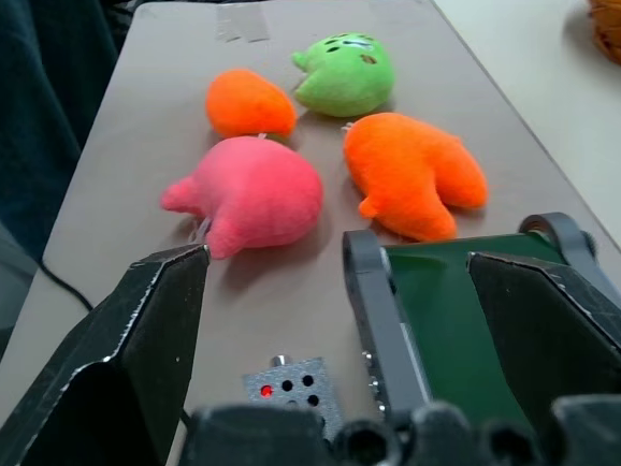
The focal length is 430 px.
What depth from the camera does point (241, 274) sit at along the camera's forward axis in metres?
0.283

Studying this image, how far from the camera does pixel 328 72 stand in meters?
0.361

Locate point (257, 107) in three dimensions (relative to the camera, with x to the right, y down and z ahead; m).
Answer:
(-0.041, -0.097, 0.328)

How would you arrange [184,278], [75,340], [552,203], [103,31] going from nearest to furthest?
[75,340]
[184,278]
[552,203]
[103,31]

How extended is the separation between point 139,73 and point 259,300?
306mm

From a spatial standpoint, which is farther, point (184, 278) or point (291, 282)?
point (291, 282)

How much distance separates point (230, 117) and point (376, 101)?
0.132 meters

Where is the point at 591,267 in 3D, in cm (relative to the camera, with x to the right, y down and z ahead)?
(13.1, 1.6, 19.6)

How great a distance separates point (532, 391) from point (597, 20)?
0.547 metres

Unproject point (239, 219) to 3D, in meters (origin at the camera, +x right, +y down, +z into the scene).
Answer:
(-0.042, -0.008, 0.247)

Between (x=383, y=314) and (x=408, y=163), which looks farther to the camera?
(x=408, y=163)

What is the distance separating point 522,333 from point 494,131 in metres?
0.369

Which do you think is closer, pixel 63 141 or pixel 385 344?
pixel 385 344

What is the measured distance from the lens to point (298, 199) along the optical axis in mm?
263

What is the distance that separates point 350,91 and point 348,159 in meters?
0.088

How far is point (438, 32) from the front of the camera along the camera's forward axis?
1.700ft

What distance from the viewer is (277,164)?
268mm

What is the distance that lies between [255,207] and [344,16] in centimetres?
38.4

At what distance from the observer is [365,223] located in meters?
0.309

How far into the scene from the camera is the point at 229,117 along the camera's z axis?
0.328 meters

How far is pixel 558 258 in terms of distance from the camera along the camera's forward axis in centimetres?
21.0

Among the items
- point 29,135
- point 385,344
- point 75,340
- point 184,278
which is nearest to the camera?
point 75,340

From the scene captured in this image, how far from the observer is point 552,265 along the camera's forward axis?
7.8 centimetres
